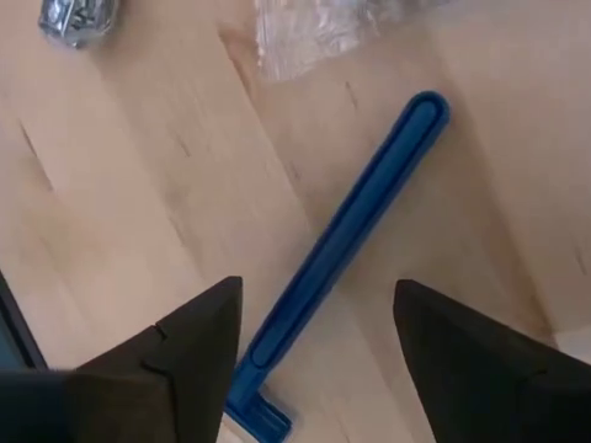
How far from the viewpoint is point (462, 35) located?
0.09 metres

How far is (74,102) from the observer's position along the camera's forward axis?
0.464 feet

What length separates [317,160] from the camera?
0.365 ft

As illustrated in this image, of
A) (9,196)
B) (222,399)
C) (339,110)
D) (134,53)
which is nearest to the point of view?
(222,399)

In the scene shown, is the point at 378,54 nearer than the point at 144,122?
Yes

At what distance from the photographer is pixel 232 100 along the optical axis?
0.12 m

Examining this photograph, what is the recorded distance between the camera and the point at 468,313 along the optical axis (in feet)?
0.28

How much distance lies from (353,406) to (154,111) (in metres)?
0.11

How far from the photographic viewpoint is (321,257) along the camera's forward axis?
105 millimetres

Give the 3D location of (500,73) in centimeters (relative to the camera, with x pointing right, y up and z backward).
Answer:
(4.6, 3.3, -9.1)

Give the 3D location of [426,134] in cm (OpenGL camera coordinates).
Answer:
(3.0, 2.0, -9.3)

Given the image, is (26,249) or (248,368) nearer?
(248,368)

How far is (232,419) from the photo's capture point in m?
0.13

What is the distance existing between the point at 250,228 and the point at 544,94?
8.3 centimetres

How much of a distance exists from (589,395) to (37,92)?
179 mm

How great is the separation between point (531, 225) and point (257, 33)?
3.37 inches

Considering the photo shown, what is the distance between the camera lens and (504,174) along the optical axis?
0.09 meters

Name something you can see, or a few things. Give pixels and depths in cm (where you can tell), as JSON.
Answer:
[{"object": "dark blue razor", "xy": [344, 240], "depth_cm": 10.2}, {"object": "crinkled clear wrapper", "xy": [318, 25]}]
